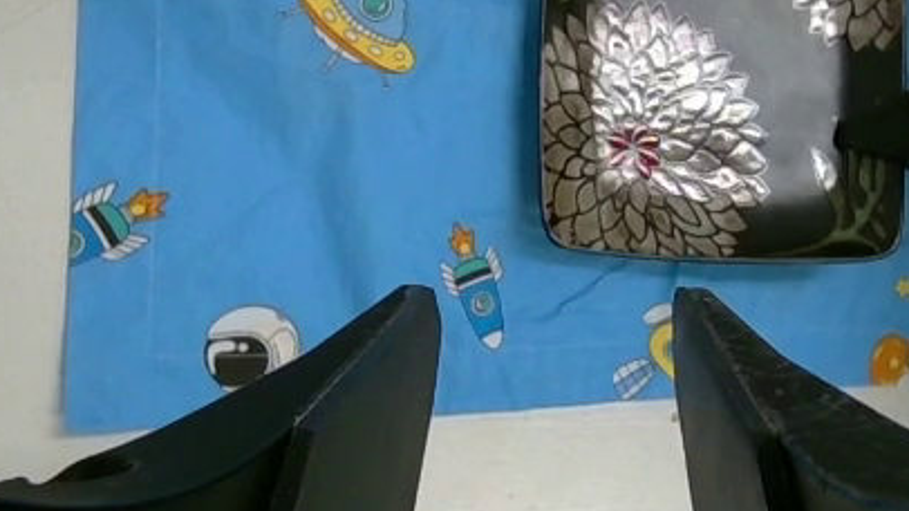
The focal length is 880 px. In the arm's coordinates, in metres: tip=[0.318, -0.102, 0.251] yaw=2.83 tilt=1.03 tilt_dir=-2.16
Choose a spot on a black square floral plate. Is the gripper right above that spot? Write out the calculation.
Black square floral plate: at (724, 3)
Where the gripper would land: (334, 292)
Offset right in the image ≈ 0.185 m
Offset up in the image ≈ 0.142 m
Image right, in the arm's axes = (cos(yaw), sin(yaw)) = (cos(2.83), sin(2.83)) = (-0.952, 0.307)
Image up, in the arm's axes = (-sin(yaw), cos(yaw)) = (-0.307, -0.952)
Move = offset right · image right + offset up · image up = 0.185 · (-0.952, 0.307) + 0.142 · (-0.307, -0.952) = (-0.220, -0.078) m
Target = tip + move = (0.318, -0.102) + (-0.220, -0.078) = (0.098, -0.180) m
Distance to move = √((-0.220)² + (-0.078)²) = 0.233 m
Lined up (within 0.02 m)? 0.233 ≥ 0.02, so no
